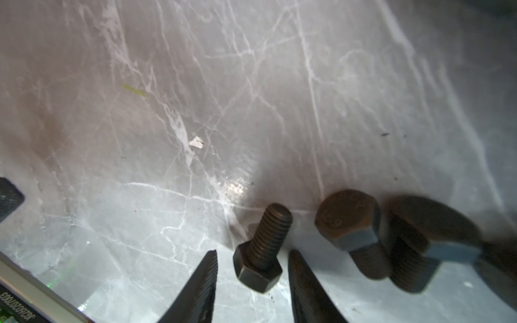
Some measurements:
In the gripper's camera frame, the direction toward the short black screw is up.
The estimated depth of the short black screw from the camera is 8.4 centimetres.
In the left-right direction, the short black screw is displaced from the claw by 0.5 centimetres to the right.
